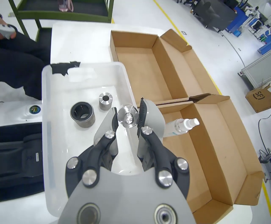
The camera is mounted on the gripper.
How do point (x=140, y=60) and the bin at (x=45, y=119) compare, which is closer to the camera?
The bin at (x=45, y=119)
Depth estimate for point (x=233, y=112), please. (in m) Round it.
0.40 m
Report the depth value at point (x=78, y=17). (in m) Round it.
0.69 m
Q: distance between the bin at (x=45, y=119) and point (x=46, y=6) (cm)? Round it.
107 cm
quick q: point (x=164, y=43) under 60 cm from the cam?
Yes
